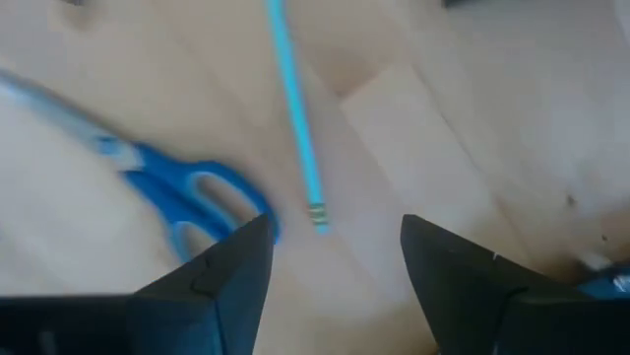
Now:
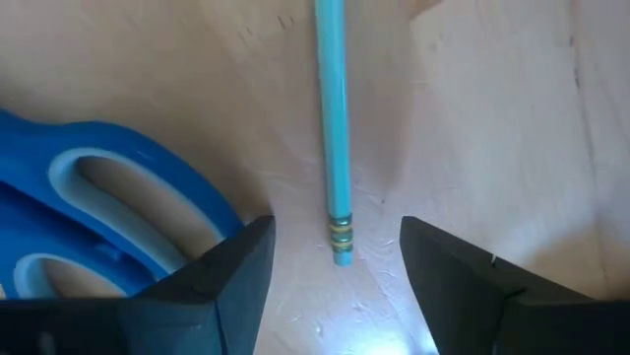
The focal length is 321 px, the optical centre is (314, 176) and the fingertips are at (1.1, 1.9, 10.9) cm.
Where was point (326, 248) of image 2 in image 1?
[310, 223]
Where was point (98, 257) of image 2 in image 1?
[207, 224]
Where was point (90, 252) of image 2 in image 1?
[203, 222]
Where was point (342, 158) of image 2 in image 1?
[313, 173]
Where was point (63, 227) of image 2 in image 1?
[188, 210]
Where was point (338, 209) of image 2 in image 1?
[312, 199]
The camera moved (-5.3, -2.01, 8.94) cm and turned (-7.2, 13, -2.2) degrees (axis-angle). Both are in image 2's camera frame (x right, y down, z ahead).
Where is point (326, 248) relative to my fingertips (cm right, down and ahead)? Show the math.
Match in image 1: (310, 223)
Lens distortion: small
Without the rotation = (310, 223) rotated by (7.2, -13, 2.2) degrees = (235, 181)
Disparity in x = 235 − 326 = -91 px
Pixels from centre = 235 − 314 = -79 px
Depth = (focal length × move right − pixels from centre × move ahead) ÷ disparity = (321 × (-5.3) − (-79) × 8.94) ÷ (-91) = (-1701.3 − (-706.26)) ÷ (-91) = -995.04 ÷ (-91) = 10.9 cm
Right of the camera = (x − centre x) × depth ÷ focal length = (326 − 314) × 10.9 ÷ 321 = 0.4 cm
Down from the camera = (y − centre y) × depth ÷ focal length = (248 − 176) × 10.9 ÷ 321 = 2.4 cm
Offset = (right, down, depth) − fingertips = (0.4, 2.4, 10.9) − (1.1, 1.9, 10.9) = (-0.7, 0.5, 0.0) cm
Between the fingers? yes
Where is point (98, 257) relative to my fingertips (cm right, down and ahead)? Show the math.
Match in image 1: (207, 224)
Lens distortion: small
Without the rotation = (207, 224) rotated by (7.2, -13, 2.2) degrees = (118, 180)
Disparity in y = 180 − 257 = -77 px
Pixels from centre = 180 − 176 = 4 px
Depth = (focal length × move down − pixels from centre × move ahead) ÷ disparity = (321 × (-2.01) − 4 × 8.94) ÷ (-77) = (-645.21 − 35.76) ÷ (-77) = -680.97 ÷ (-77) = 8.8 cm
Right of the camera = (x − centre x) × depth ÷ focal length = (98 − 314) × 8.8 ÷ 321 = -5.9 cm
Down from the camera = (y − centre y) × depth ÷ focal length = (257 − 176) × 8.8 ÷ 321 = 2.2 cm
Offset = (right, down, depth) − fingertips = (-5.9, 2.2, 8.8) − (1.1, 1.9, 10.9) = (-7.0, 0.3, -2.1) cm
Between the fingers? no
